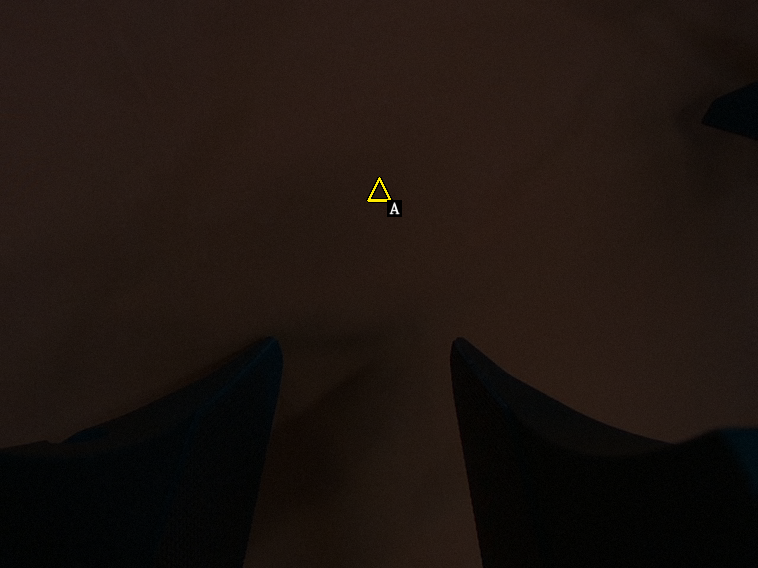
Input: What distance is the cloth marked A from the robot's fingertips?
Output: That's about 6.2 centimeters.
